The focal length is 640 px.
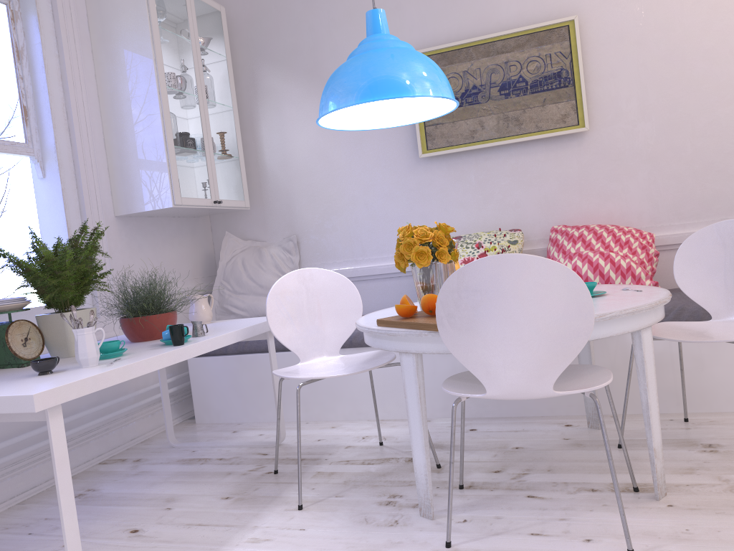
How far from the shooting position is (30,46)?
10.5 feet

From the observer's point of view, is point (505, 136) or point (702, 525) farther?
point (505, 136)

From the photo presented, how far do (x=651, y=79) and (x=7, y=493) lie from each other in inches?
147

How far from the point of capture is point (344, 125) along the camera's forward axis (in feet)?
8.93

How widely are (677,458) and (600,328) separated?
0.81 metres

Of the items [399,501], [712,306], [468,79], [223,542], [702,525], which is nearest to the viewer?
[702,525]

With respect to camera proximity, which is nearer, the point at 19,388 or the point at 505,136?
the point at 19,388

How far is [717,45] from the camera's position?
3329mm

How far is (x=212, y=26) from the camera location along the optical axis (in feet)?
12.9

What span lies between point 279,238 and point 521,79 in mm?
1811

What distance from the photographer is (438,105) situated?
8.71ft

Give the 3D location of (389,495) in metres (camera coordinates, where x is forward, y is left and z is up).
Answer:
(2.31, -0.08, -0.80)

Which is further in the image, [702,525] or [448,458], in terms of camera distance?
[448,458]

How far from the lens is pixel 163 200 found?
3.40 m

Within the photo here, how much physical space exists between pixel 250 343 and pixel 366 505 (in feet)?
4.95

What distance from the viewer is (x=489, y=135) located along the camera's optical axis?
12.1 feet

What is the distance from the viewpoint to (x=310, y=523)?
2151mm

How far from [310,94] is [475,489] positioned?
109 inches

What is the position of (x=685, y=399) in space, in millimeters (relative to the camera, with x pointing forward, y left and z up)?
(2694, -1350, -524)

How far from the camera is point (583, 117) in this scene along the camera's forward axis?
3.51 m

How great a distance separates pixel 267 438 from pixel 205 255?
5.12 ft

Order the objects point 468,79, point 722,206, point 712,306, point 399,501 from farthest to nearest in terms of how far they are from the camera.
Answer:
point 468,79
point 722,206
point 712,306
point 399,501

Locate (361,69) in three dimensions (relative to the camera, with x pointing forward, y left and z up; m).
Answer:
(2.29, 0.02, 0.74)
